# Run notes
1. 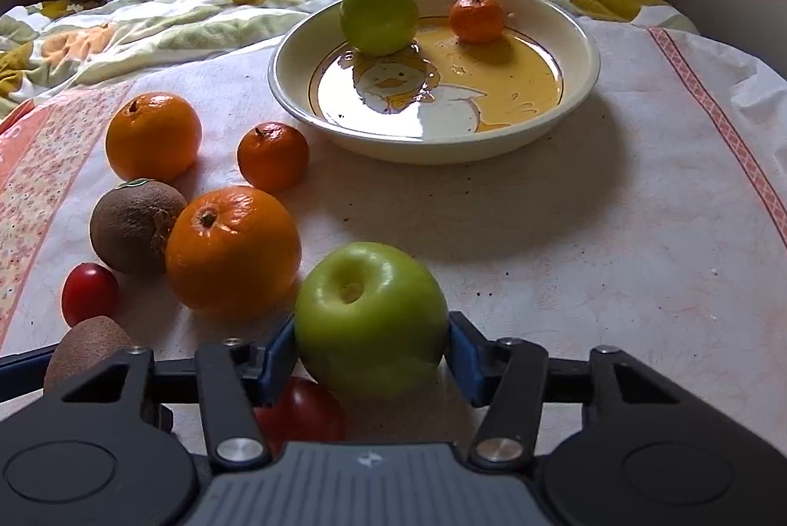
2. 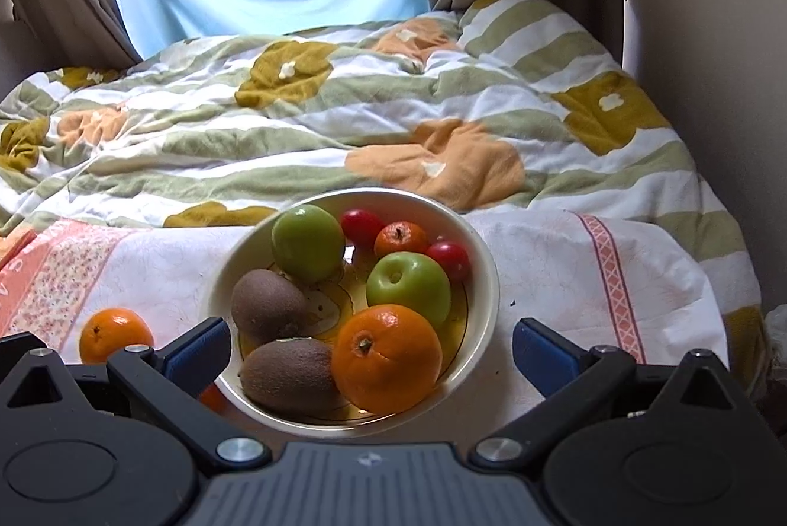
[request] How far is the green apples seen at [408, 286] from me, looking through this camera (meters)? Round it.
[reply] Maybe 0.25 metres.
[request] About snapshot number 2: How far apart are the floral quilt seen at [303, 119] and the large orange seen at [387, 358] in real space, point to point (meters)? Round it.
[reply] My estimate is 0.72 metres.
